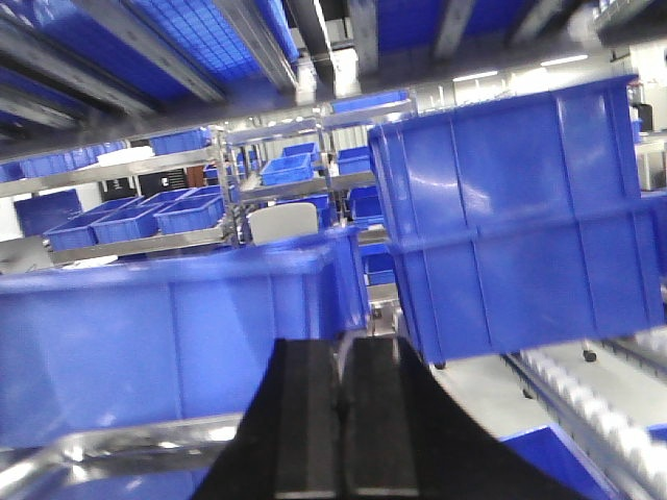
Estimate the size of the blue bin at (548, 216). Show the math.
True size ≈ 31.1 cm
Opposite edges: (391, 240), (641, 203)
Size in pixels = √((641 − 391)² + (240 − 203)²) = 253 px
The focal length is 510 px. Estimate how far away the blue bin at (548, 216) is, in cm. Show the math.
Depth = focal length × true size / size in pixels = 510 × 31.1 / 253 = 62.7 cm
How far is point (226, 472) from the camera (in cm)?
7.8
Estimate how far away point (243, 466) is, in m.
0.08
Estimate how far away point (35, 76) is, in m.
0.96
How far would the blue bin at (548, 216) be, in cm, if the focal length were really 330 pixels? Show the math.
Depth = focal length × true size / size in pixels = 330 × 31.1 / 253 = 40.6 cm
